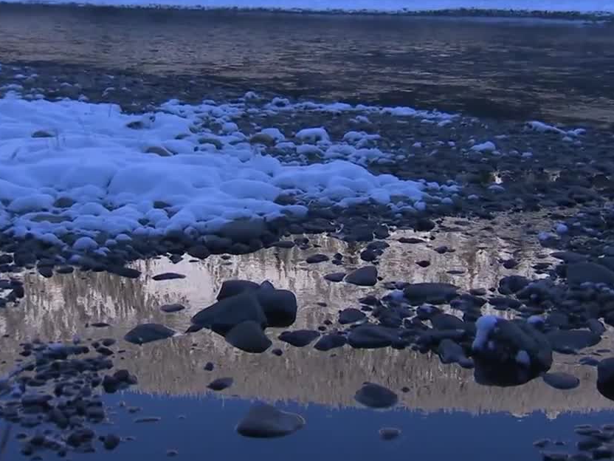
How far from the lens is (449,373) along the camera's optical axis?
4478 millimetres

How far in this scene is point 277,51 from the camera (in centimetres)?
2245

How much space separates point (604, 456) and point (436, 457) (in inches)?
29.3

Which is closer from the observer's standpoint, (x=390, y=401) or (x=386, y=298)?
(x=390, y=401)

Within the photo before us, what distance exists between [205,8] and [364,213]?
131 feet

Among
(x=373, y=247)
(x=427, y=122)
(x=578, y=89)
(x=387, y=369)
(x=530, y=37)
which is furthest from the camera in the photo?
(x=530, y=37)

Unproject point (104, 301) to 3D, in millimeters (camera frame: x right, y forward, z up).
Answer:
(-1292, 5430, -454)

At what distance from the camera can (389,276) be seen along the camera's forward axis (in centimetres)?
583

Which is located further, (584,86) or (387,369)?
(584,86)

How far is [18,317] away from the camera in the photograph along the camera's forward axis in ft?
16.8

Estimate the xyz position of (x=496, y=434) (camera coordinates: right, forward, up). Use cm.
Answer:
(90, 398, -97)

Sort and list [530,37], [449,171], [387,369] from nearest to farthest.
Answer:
[387,369] < [449,171] < [530,37]

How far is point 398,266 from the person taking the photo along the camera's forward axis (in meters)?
6.03

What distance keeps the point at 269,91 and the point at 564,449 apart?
11.6m

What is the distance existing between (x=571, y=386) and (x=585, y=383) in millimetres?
99

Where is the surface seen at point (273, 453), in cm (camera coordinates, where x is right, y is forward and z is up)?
(-15, 382, -101)

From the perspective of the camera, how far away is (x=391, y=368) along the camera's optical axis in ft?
14.9

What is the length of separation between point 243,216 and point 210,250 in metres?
0.67

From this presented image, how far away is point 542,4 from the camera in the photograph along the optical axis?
4330 cm

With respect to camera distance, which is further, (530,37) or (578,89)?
(530,37)

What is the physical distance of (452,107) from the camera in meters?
13.3

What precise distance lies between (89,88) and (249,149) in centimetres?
536

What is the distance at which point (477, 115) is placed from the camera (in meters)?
12.5
